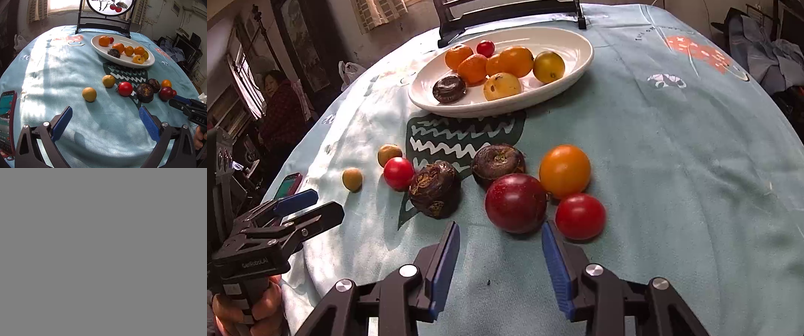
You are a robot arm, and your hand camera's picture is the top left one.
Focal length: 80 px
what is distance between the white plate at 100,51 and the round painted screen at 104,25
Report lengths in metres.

Somewhere around 0.381 metres.

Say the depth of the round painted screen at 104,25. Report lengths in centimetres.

46.3 centimetres from the camera.

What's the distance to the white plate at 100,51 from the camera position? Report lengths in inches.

Roughly 8.8 inches.

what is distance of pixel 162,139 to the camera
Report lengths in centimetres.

Roughly 4.5 centimetres from the viewpoint.

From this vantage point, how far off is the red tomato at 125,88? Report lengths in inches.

Depth: 6.5 inches.

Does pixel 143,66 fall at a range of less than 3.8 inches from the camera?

no

